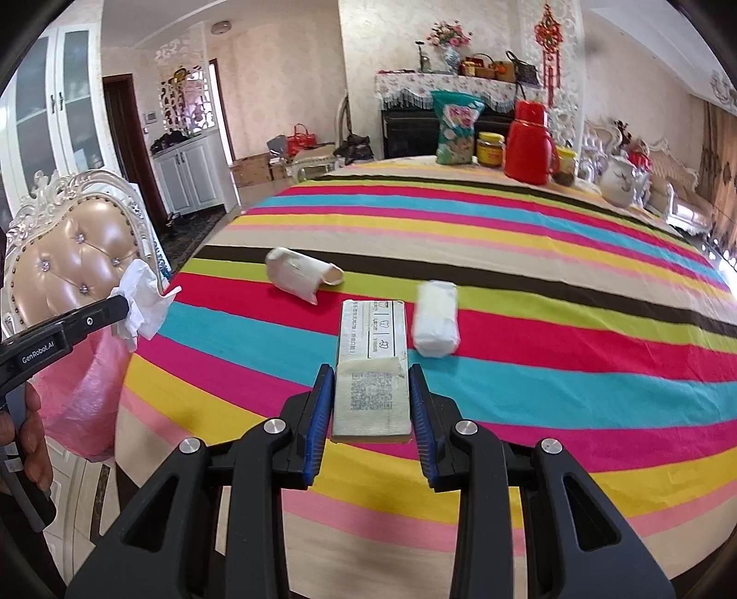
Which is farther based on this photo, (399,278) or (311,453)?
(399,278)

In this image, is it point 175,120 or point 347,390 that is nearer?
point 347,390

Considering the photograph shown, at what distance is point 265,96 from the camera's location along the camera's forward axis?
3.007 metres

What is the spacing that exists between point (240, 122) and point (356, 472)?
4539 mm

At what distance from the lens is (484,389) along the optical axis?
226mm

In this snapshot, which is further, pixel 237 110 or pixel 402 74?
pixel 237 110

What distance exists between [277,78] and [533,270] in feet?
13.923

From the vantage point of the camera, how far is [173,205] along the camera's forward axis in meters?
2.682

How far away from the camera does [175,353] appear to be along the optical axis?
0.281 metres

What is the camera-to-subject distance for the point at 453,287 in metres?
0.300

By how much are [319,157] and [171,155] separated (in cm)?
175.1

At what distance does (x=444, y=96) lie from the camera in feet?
2.069

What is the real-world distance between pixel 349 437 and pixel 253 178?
424.7cm

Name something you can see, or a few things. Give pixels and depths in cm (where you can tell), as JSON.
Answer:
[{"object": "padded chair", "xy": [78, 249]}, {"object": "red thermos", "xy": [530, 143], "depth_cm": 57.7}, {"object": "flat cardboard box", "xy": [372, 369], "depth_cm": 11.6}, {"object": "tipped white paper cup", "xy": [301, 274], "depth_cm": 31.8}, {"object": "snack bag", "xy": [456, 129], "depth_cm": 68.0}, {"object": "white teapot", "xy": [620, 180]}]

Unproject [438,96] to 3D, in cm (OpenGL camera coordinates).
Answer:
(19.2, 58.8, -63.0)

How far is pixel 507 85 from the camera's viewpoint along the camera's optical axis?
1.717 metres

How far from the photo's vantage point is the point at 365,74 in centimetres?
197.3

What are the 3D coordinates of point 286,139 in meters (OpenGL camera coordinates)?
(-1.162, 2.292, -3.352)
